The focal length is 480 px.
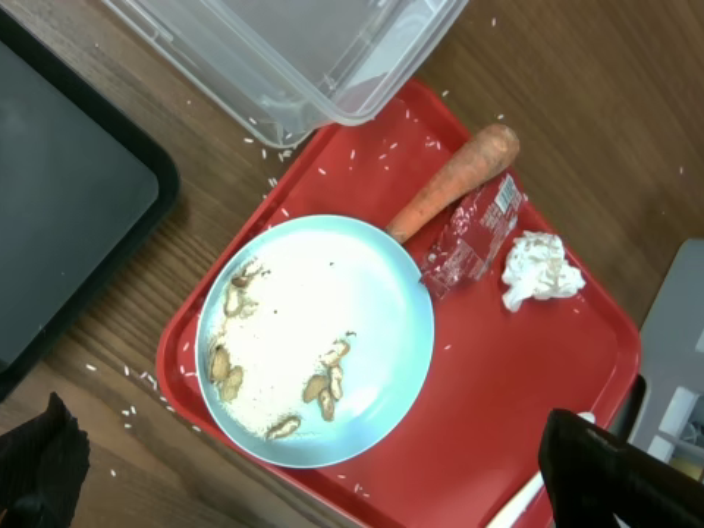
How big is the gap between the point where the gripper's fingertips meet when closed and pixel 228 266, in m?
0.232

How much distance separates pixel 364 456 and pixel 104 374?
209mm

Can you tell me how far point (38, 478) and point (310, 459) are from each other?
0.294 meters

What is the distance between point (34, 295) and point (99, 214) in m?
0.061

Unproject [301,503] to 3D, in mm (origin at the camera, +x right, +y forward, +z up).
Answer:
(-40, 365, -186)

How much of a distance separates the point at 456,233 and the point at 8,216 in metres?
0.302

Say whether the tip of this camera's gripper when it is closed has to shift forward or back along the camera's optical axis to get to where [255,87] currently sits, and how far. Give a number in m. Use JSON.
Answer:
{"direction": "forward", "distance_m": 0.182}

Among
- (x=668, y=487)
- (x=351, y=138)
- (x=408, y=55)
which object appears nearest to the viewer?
(x=668, y=487)

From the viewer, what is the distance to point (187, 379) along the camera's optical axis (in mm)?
317

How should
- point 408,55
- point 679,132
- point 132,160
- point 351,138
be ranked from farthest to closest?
1. point 679,132
2. point 351,138
3. point 132,160
4. point 408,55

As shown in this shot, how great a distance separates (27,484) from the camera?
7.4 centimetres

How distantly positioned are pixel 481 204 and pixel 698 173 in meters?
0.324

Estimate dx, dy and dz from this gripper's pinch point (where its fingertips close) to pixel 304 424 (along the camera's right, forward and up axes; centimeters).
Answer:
(-2.8, 26.0, -8.6)

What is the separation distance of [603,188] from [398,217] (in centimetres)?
24.2

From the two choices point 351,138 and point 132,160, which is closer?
point 132,160

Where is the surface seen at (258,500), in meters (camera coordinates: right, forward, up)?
(-0.070, 0.350, -0.178)

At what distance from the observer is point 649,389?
1.579 feet

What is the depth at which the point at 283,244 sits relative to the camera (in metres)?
0.336

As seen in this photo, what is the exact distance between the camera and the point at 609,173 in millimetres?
487

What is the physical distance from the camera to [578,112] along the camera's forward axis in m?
0.463

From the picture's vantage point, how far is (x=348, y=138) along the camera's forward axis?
36.1cm

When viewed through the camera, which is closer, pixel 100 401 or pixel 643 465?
pixel 643 465

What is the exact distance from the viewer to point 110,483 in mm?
304

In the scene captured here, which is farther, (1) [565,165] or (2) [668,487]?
(1) [565,165]

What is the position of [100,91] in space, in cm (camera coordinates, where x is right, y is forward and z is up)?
(-15.9, 28.7, 10.9)

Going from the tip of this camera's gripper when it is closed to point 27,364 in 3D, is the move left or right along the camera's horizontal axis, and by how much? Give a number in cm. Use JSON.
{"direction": "left", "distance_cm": 18.1}

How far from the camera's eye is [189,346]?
31.6 centimetres
